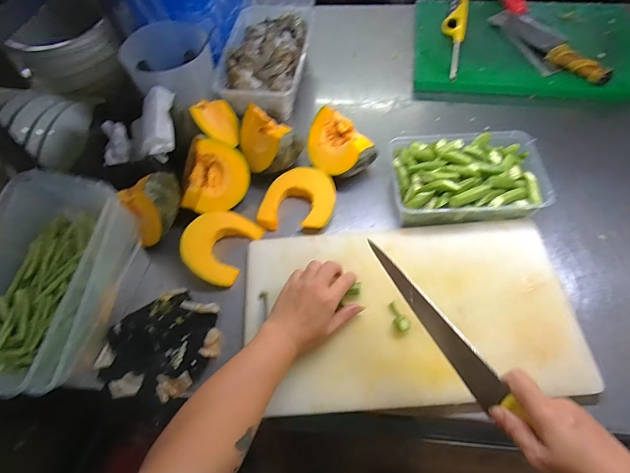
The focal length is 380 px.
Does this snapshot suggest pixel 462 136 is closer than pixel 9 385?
No

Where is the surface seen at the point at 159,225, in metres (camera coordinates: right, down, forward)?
(-0.234, -0.016, 0.567)

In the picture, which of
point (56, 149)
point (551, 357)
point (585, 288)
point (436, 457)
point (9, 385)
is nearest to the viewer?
point (9, 385)

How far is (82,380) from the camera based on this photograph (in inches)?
19.93

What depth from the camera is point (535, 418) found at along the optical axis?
1.108ft

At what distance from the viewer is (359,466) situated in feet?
3.81

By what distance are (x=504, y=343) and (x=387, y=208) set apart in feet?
0.83

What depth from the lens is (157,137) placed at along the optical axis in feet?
1.97

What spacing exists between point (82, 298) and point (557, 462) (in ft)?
1.70

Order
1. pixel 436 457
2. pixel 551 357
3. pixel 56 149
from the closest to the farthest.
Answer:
pixel 551 357, pixel 56 149, pixel 436 457

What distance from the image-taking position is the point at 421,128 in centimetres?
72.2

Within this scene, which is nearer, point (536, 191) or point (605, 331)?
point (605, 331)

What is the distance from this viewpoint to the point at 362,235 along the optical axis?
570 millimetres

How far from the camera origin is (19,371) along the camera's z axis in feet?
1.47

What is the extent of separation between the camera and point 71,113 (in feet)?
2.64

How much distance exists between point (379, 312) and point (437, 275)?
4.11 inches

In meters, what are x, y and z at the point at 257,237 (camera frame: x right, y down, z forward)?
(-0.093, 0.001, 0.611)

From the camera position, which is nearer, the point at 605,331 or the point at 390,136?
the point at 605,331

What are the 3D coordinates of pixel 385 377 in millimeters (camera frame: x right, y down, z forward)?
(89, 178, 475)

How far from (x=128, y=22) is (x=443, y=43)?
684mm

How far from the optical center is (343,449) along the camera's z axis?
116.3 centimetres

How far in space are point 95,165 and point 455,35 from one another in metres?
0.76

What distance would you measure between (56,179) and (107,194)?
85 mm
